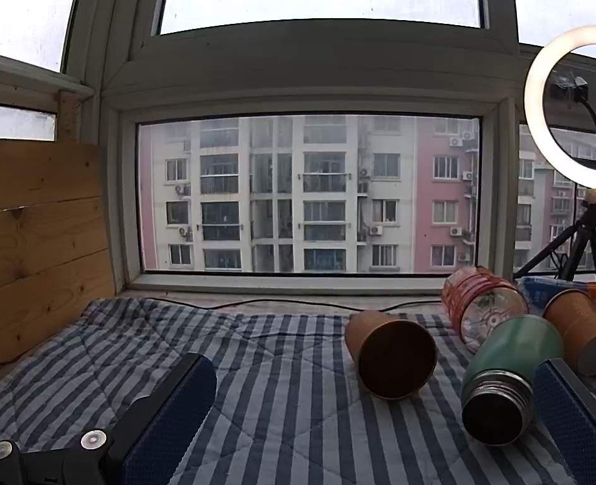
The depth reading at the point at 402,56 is 54 centimetres.
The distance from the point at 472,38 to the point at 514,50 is 8 centimetres.
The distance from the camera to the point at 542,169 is 60 centimetres.
